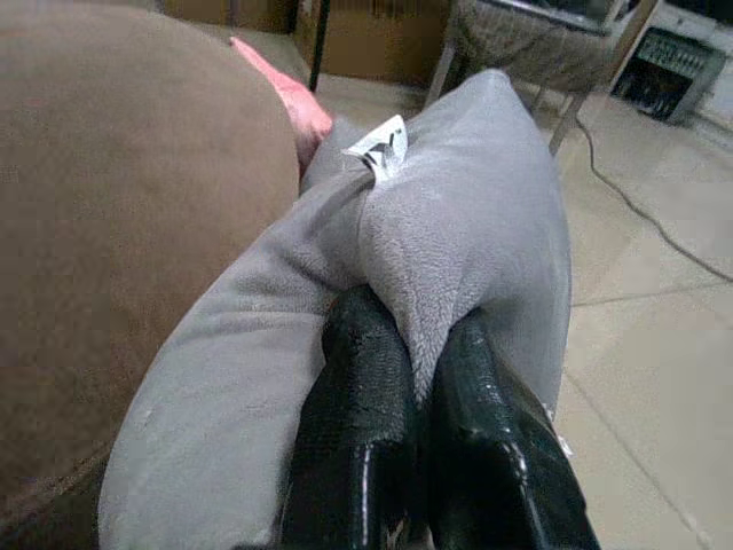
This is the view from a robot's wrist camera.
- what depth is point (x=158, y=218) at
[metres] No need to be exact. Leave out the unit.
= 0.27
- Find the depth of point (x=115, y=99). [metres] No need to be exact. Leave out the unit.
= 0.33
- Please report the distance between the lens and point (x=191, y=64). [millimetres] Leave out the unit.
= 430
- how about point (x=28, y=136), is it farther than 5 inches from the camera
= yes
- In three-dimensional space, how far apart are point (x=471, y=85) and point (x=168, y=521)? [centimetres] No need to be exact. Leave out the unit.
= 23
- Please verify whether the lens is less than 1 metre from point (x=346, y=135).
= yes
